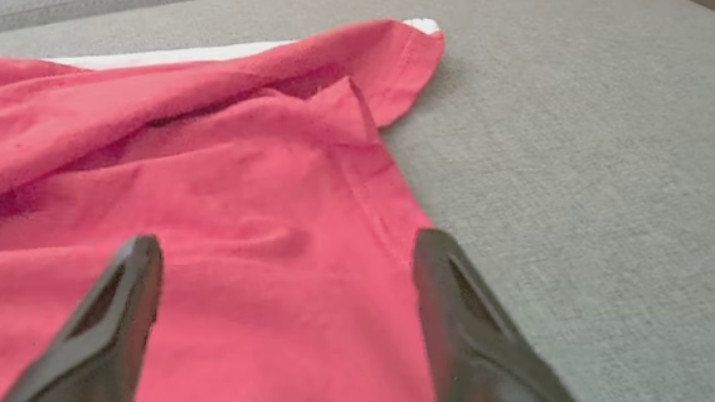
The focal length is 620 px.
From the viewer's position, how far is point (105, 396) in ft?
0.256

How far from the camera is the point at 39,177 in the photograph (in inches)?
7.99

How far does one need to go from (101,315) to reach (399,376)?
0.102 metres

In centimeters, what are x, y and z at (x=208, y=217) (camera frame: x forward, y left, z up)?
(20.4, 5.0, -0.6)

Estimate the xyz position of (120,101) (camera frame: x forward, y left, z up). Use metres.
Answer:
(0.228, 0.090, 0.038)

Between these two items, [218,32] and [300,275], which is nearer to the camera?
[300,275]

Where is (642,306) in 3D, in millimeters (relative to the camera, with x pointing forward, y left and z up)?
(208, -89, -34)

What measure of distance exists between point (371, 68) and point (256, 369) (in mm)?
169

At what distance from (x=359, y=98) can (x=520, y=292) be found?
0.094 m

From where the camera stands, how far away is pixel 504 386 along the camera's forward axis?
8.4 centimetres

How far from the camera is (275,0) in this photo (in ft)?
1.391

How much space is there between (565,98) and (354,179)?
130mm

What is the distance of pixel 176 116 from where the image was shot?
0.237 meters

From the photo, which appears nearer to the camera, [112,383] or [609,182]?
[112,383]

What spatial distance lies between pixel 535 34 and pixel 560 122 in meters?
0.095

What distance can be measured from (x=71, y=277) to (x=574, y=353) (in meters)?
0.151

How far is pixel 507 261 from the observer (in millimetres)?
220

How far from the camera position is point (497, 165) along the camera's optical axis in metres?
0.260

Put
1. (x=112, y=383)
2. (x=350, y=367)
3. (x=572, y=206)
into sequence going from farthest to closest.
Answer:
(x=572, y=206) > (x=350, y=367) > (x=112, y=383)

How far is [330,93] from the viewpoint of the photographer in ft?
0.806

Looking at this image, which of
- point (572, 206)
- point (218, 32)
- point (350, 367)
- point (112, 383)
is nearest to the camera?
point (112, 383)

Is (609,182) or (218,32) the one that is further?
(218,32)

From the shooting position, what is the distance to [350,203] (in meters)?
0.220
